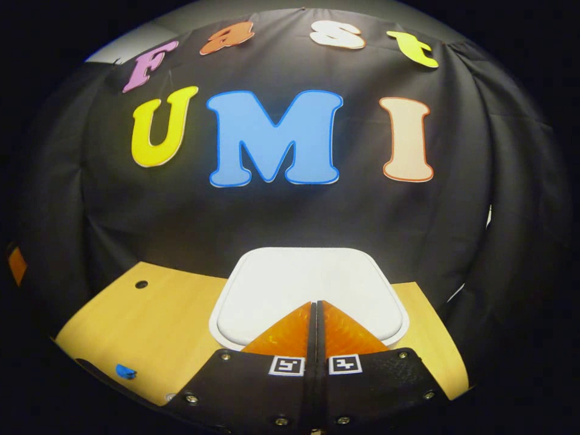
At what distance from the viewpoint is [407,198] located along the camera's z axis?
47.1 cm

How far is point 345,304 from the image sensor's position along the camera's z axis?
177 mm

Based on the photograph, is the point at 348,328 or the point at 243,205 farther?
the point at 243,205

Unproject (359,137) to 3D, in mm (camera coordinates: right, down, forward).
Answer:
(170, -235, 433)

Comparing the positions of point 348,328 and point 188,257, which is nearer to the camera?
point 348,328

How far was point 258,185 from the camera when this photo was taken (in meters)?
0.492

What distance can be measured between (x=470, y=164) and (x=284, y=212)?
62.5 cm

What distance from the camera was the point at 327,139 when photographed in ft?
1.445

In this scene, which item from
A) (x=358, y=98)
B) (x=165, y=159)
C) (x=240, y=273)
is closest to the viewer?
(x=240, y=273)

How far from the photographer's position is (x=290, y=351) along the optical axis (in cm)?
7.7

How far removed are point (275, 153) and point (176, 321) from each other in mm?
575

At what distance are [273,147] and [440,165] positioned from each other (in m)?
0.481

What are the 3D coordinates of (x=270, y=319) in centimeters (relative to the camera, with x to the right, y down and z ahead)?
(-2.1, 10.8, 15.7)

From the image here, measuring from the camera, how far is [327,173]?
468 mm

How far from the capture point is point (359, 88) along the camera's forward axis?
1.270 ft

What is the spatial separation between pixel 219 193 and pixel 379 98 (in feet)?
1.744

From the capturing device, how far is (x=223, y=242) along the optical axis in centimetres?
56.0

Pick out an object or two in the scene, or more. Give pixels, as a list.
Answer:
- wooden desk (133, 320)
- white garbage bin (309, 284)
